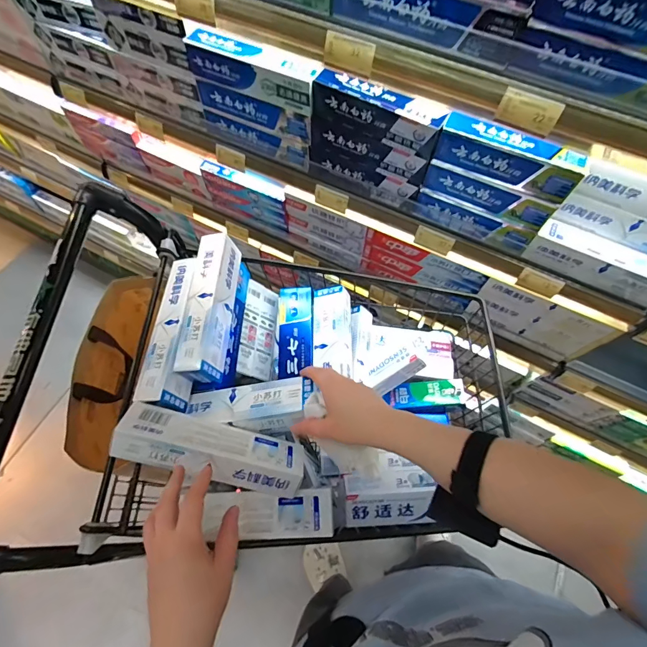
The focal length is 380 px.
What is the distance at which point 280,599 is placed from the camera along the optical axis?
3.926 ft

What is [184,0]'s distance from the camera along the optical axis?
0.528 metres

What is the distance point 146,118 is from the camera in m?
0.788

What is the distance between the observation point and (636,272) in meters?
0.582

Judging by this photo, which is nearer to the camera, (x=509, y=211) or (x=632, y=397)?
(x=509, y=211)

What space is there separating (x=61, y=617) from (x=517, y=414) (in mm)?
1690

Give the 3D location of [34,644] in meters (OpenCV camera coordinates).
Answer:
(-0.976, 1.085, 1.289)

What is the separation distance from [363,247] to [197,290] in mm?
395

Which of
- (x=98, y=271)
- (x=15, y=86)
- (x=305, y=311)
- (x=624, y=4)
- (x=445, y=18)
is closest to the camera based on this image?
(x=624, y=4)

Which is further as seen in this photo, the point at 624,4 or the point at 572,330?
the point at 572,330

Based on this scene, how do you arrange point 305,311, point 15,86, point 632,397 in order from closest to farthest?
point 305,311, point 632,397, point 15,86

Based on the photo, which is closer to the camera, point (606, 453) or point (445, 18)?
point (445, 18)

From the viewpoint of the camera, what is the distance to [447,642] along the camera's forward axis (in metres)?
0.324

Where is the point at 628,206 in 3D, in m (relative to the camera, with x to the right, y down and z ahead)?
(0.433, -0.166, 0.544)

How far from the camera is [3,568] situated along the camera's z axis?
374 millimetres

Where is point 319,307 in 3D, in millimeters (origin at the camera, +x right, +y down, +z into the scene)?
(-8, -28, 684)

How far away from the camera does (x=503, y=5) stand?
1.280 ft

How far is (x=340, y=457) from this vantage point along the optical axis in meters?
0.497

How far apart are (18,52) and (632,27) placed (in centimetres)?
112.1

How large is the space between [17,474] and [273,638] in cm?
106.2

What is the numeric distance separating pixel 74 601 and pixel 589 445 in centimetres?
180.6

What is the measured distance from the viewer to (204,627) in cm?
32.1

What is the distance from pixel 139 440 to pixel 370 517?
331mm
